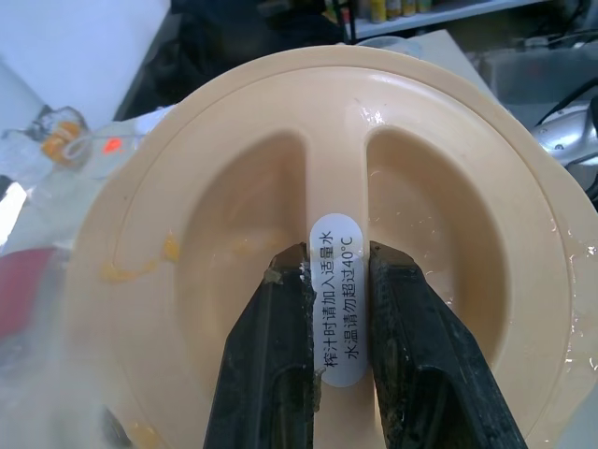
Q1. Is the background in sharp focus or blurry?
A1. Somewhat blurry

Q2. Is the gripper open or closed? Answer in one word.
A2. Closed

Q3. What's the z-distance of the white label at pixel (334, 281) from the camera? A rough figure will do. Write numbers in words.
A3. nine centimetres

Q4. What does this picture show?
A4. A black gripper is holding the raised bar across a round, peach-colored lid that has a white sticker with Chinese text, with a cluttered counter behind it.

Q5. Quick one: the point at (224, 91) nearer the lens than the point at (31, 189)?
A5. yes

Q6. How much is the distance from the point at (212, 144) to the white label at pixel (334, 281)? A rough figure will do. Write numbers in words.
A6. five centimetres

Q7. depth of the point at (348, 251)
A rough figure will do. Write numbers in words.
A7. nine centimetres

